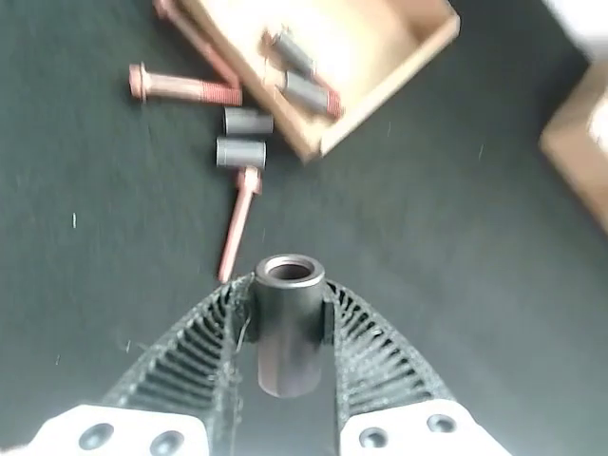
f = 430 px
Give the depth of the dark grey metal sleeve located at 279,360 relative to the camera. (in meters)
0.124m

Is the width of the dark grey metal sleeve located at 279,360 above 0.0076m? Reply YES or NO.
YES

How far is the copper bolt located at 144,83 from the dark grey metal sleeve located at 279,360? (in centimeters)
25.6cm

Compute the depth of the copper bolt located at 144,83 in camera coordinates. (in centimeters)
31.1cm

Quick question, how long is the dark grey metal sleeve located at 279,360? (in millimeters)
41mm

